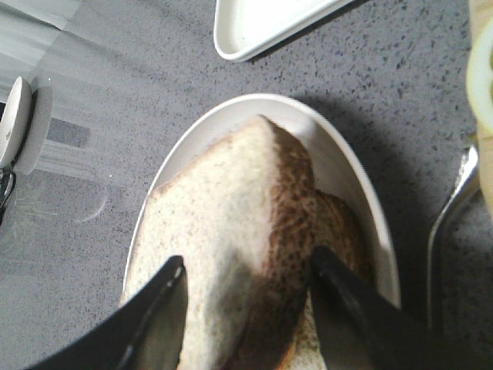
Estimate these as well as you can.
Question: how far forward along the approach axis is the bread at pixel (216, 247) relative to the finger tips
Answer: approx. 0.024 m

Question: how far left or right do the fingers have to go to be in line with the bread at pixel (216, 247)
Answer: 0.014 m to the left

